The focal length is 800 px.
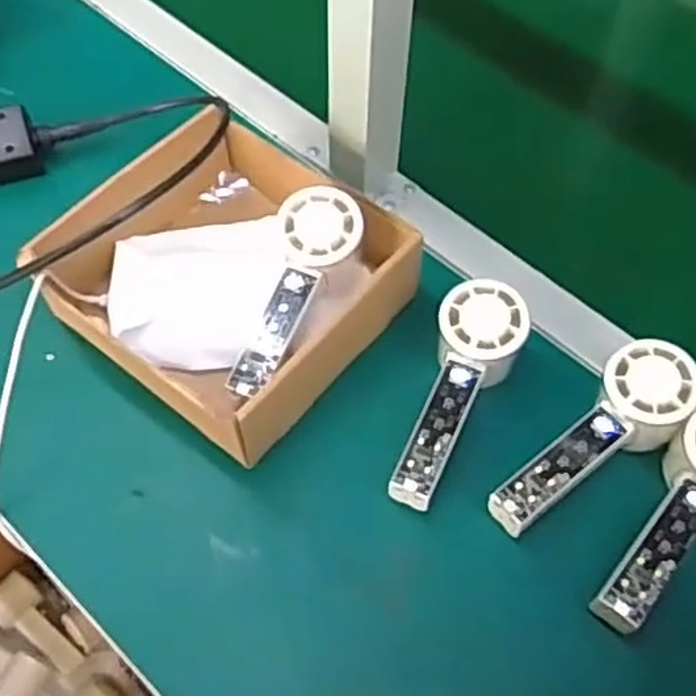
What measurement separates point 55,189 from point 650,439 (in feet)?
1.605

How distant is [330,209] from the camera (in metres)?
0.531

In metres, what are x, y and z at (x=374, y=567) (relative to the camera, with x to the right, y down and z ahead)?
(0.016, 0.135, 0.480)

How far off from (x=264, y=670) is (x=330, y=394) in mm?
182

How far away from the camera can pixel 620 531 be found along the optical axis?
0.490m

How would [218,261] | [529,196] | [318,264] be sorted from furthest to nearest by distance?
[529,196], [218,261], [318,264]

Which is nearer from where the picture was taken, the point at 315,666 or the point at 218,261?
the point at 315,666

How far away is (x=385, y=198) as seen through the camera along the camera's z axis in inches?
24.83

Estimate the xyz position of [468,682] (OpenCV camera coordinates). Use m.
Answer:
(0.068, 0.191, 0.446)

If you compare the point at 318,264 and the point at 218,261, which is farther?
the point at 218,261

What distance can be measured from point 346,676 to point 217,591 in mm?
93

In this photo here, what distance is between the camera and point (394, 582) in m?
0.476

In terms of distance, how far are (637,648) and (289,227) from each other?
335mm

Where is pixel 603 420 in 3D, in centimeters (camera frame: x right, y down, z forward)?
(15.7, 4.6, 48.7)

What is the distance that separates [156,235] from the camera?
59.1 centimetres

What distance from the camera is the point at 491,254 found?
2.003 ft

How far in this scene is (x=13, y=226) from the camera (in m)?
0.634

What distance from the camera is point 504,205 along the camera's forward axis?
877 millimetres

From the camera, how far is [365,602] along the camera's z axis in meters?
0.473

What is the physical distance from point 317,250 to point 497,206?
41.5 cm

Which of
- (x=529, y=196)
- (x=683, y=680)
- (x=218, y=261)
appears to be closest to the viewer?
(x=683, y=680)

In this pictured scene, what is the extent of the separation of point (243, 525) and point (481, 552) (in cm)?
14.8
